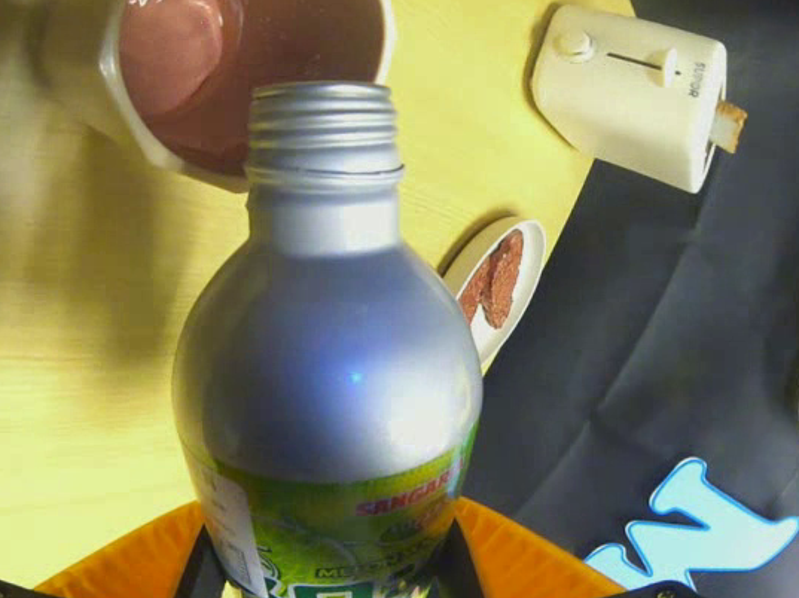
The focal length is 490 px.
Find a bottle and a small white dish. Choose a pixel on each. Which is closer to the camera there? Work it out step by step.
Bottle: at (329, 388), depth ≈ 7.7 cm
Small white dish: at (488, 336), depth ≈ 53.0 cm
Comparison: 7.7 < 53.0
Closer: bottle
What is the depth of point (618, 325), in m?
0.60
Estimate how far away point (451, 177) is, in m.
0.37
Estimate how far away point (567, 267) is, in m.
0.65
